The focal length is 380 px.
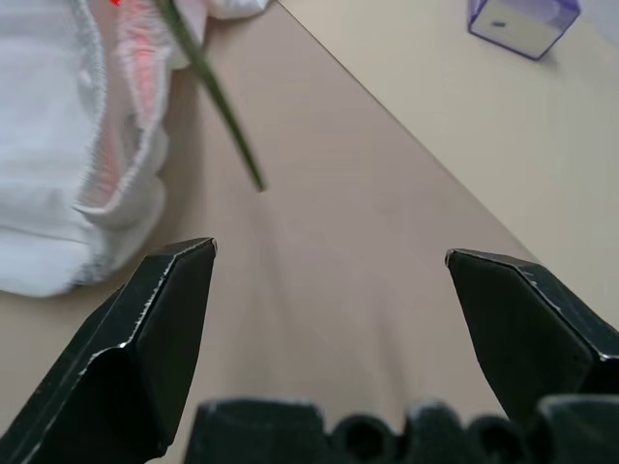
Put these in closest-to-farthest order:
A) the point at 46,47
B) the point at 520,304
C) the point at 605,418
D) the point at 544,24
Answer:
the point at 605,418 < the point at 520,304 < the point at 46,47 < the point at 544,24

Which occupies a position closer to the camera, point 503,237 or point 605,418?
point 605,418

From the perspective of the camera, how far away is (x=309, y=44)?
344mm

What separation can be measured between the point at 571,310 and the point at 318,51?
331mm

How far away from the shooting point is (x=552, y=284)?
0.069 m

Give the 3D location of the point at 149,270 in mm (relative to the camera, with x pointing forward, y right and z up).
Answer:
(71, -29, -8)

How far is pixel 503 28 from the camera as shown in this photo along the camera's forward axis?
0.407 metres

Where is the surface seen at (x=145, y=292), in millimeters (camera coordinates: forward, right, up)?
(65, -27, -11)

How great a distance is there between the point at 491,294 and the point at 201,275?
6.5 cm

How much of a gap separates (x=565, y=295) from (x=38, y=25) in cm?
35.5

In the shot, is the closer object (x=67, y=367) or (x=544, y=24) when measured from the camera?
(x=67, y=367)

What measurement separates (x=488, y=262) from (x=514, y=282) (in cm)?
1.1

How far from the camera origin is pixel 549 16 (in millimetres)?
390

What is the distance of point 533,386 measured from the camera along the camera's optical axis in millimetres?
67

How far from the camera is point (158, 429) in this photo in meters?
0.063

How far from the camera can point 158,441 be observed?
0.064 metres

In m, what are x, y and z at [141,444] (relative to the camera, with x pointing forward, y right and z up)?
(0.064, -0.028, -0.037)

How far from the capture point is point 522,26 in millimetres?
403

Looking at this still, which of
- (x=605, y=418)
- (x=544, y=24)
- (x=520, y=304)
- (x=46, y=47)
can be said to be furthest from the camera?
(x=544, y=24)

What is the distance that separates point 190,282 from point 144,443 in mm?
30

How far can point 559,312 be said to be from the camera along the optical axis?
2.46 inches

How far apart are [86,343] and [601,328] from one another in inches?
3.17

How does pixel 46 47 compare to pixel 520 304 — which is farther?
pixel 46 47
